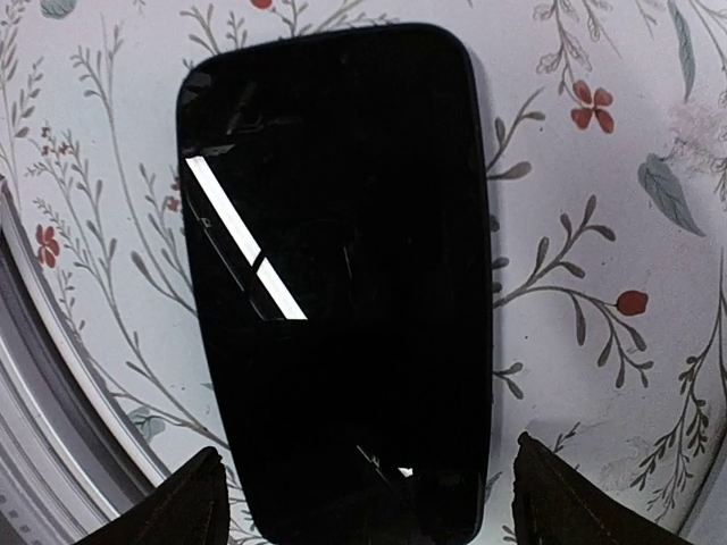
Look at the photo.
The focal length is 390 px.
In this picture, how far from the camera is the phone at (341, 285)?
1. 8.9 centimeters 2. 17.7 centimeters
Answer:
1.
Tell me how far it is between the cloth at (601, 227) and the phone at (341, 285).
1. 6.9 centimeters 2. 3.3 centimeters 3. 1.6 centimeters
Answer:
1.
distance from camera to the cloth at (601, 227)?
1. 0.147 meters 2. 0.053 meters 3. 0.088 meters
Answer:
3.
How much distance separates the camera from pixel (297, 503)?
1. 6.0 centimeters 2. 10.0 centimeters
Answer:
2.
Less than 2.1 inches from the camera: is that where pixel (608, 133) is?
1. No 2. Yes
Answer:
1.
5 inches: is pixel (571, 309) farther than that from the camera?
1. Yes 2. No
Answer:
2.
